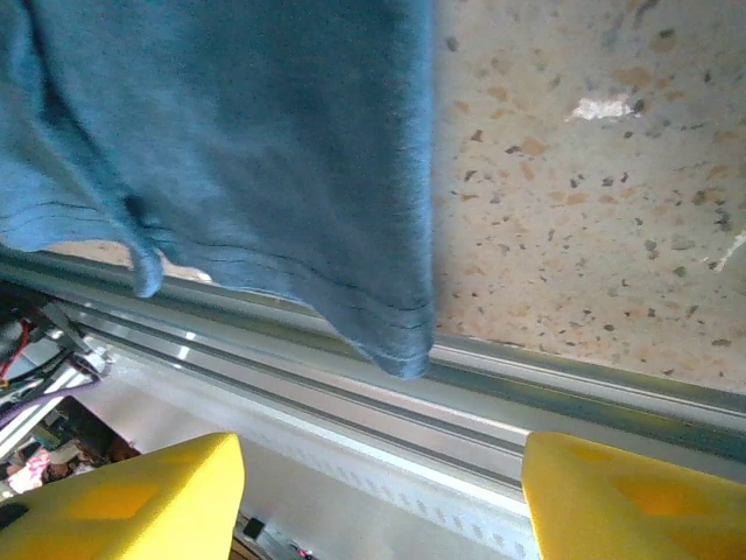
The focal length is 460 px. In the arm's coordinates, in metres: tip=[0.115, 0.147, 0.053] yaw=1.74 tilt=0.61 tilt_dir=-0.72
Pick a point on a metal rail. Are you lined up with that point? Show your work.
Metal rail: at (560, 385)
Going straight down, the gripper lands at: (463, 302)
Offset right in the image ~ 0.033 m
Offset up in the image ~ -0.043 m
Image right, in the arm's axes = (cos(yaw), sin(yaw)) = (cos(1.74), sin(1.74)) = (-0.168, 0.986)
Image up, in the arm's axes = (-sin(yaw), cos(yaw)) = (-0.986, -0.168)
Move = offset right * image right + offset up * image up = 0.033 * (-0.168, 0.986) + (-0.043) * (-0.986, -0.168) = (0.037, 0.040) m
Target = tip + move = (0.115, 0.147) + (0.037, 0.040) = (0.152, 0.187) m
Distance to move = sqrt(0.037**2 + 0.040**2) = 0.054 m
Lined up (within 0.02 m)? 0.054 >= 0.02, so no
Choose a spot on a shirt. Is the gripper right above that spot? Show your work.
Shirt: at (233, 153)
Going straight down, the gripper lands at: (463, 302)
Offset right in the image ~ -0.064 m
Offset up in the image ~ 0.030 m
Image right, in the arm's axes = (cos(yaw), sin(yaw)) = (cos(1.74), sin(1.74)) = (-0.168, 0.986)
Image up, in the arm's axes = (-sin(yaw), cos(yaw)) = (-0.986, -0.168)
Move = offset right * image right + offset up * image up = -0.064 * (-0.168, 0.986) + 0.030 * (-0.986, -0.168) = (-0.019, -0.068) m
Target = tip + move = (0.115, 0.147) + (-0.019, -0.068) = (0.096, 0.079) m
Distance to move = sqrt((-0.019)**2 + (-0.068)**2) = 0.071 m
Lined up (within 0.02 m)? 0.071 >= 0.02, so no
